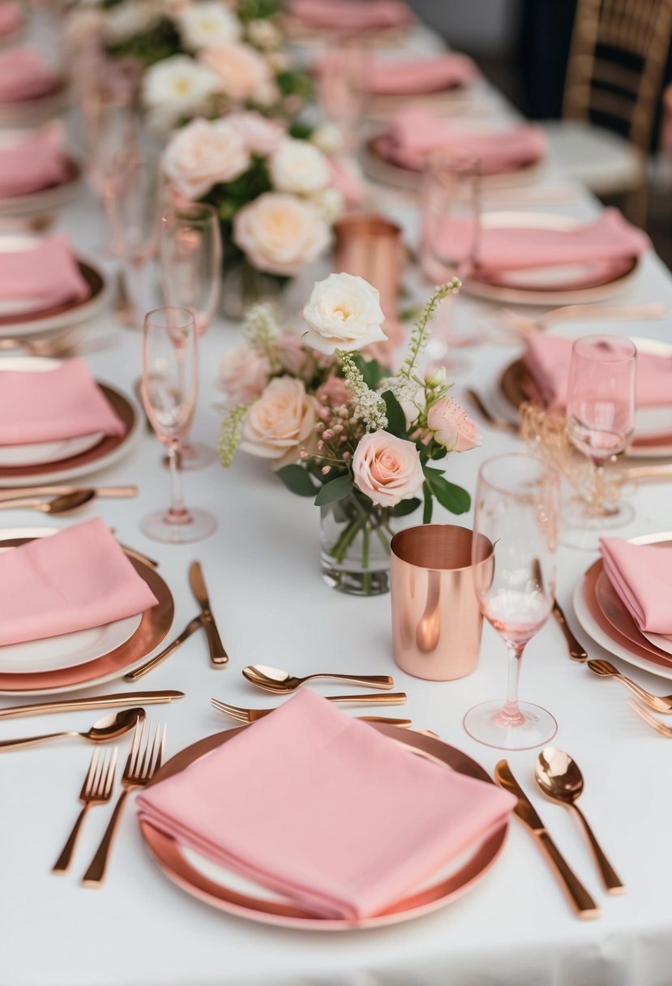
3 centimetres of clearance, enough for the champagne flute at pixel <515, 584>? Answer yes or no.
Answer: no
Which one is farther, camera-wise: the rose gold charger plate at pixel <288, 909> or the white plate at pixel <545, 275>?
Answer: white plate
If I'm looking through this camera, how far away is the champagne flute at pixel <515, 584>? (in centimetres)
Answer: 149
